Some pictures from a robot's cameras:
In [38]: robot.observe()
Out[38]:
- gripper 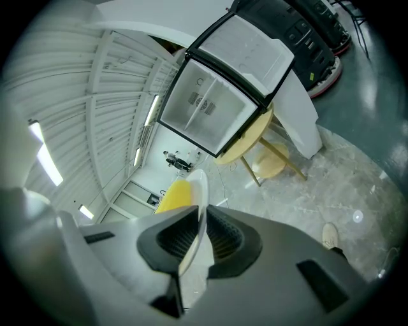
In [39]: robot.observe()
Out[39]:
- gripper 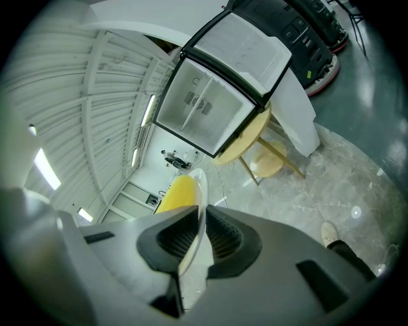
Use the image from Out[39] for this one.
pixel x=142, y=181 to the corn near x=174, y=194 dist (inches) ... 226.6
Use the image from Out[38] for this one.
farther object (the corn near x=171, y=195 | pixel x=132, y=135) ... pixel x=132, y=135
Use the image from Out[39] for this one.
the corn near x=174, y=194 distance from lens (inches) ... 5.1
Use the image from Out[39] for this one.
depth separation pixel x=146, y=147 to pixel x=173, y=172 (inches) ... 33.2
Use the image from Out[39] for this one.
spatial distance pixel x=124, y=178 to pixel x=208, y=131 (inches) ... 214.4
